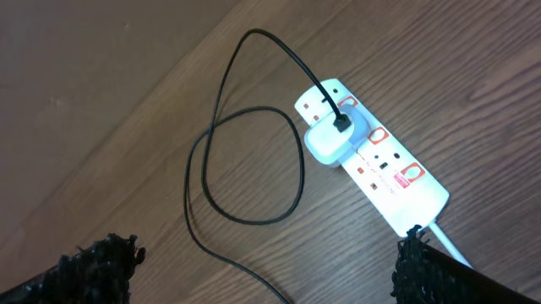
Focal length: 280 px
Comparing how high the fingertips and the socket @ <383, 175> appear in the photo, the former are lower.
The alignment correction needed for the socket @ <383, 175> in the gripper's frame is 124 mm right and 77 mm down.
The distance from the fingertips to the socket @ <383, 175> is 239 mm.
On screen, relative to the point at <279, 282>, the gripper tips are higher.
